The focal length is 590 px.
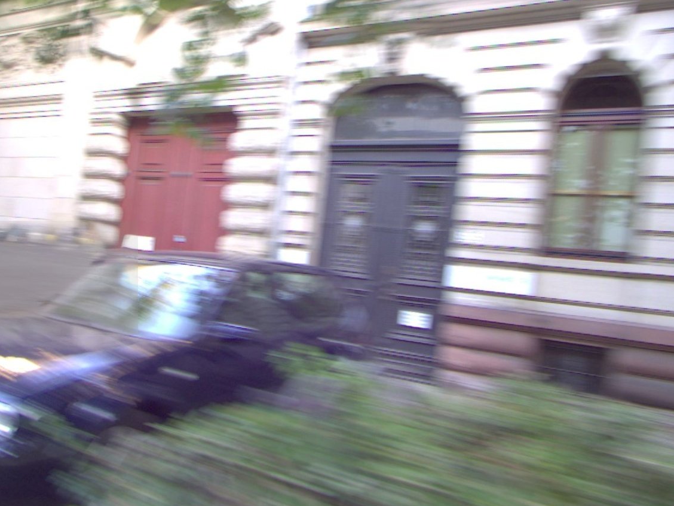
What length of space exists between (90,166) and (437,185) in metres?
6.45

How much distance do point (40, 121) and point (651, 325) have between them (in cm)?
1115

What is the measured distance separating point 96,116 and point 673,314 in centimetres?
962

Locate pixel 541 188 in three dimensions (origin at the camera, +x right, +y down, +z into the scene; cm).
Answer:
(249, -75, 747)

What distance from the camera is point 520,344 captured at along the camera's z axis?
719cm

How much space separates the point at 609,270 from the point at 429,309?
2.28 meters

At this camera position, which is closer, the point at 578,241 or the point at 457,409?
the point at 457,409

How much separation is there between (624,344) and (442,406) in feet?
6.99

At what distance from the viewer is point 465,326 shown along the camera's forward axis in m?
7.54

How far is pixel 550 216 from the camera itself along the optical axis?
7785 millimetres

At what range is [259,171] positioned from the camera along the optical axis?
29.6 ft

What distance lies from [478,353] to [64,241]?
301 inches

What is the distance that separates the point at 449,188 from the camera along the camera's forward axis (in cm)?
817

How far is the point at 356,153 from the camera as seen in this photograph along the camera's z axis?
879cm

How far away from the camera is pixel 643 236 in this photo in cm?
693

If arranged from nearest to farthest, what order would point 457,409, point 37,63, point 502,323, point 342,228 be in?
point 37,63, point 457,409, point 502,323, point 342,228

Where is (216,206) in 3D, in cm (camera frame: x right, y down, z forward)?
(-205, -75, 992)

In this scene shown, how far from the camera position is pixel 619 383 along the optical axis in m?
6.68

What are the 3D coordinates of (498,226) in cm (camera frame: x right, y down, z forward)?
(200, -30, 756)

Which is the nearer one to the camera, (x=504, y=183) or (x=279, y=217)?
(x=504, y=183)

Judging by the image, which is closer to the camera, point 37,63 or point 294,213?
point 37,63

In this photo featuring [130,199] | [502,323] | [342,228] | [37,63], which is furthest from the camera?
[130,199]

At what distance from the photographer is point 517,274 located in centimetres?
734
